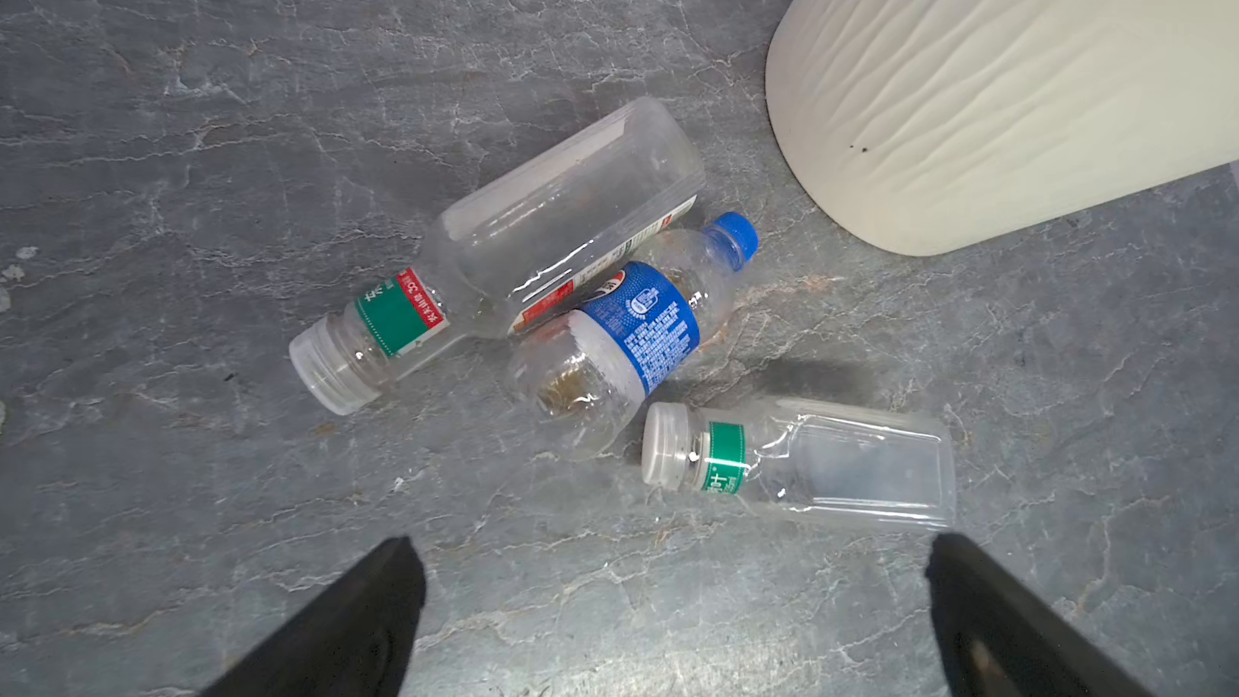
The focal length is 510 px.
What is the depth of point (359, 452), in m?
0.253
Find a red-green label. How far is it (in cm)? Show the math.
Position in the image: (398, 308)
Edges: (379, 283), (419, 341)
Apparent size = sqrt((419 - 379)^2 + (341 - 283)^2) = 70 px
Actual size ≈ 3.1 cm
Distance from the camera = focal length * actual size / apparent size = 510 * 3.1 / 70 = 22.6 cm
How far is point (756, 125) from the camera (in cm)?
37.2
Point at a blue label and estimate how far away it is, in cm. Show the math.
Position in the image: (641, 311)
Edges: (613, 278), (678, 363)
Apparent size = sqrt((678 - 613)^2 + (363 - 278)^2) = 107 px
Actual size ≈ 5.2 cm
Distance from the camera = focal length * actual size / apparent size = 510 * 5.2 / 107 = 24.8 cm
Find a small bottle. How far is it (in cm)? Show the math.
Position in the image: (824, 463)
Edges: (643, 444), (953, 475)
Apparent size = sqrt((953 - 643)^2 + (475 - 444)^2) = 312 px
Actual size ≈ 16.3 cm
Distance from the camera = focal length * actual size / apparent size = 510 * 16.3 / 312 = 26.6 cm
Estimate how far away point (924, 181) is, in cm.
29.2
